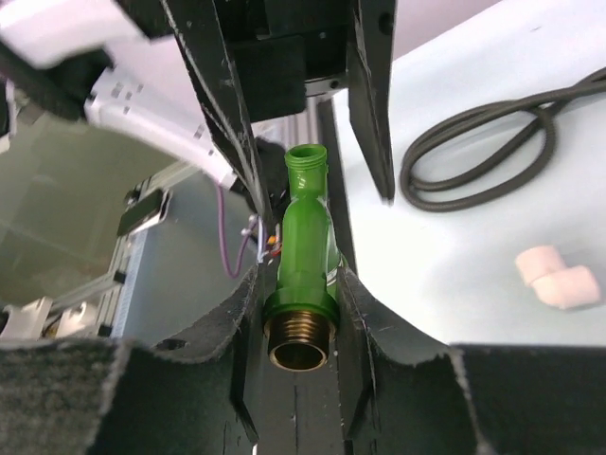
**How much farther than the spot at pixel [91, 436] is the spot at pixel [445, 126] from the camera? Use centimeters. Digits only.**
48.4

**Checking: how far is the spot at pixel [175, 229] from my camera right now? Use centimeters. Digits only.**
79.2

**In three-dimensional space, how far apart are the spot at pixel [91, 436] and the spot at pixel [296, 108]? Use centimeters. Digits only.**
21.7

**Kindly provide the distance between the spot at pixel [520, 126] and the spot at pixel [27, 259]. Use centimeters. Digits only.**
178.0

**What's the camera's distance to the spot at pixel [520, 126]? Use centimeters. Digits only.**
46.0

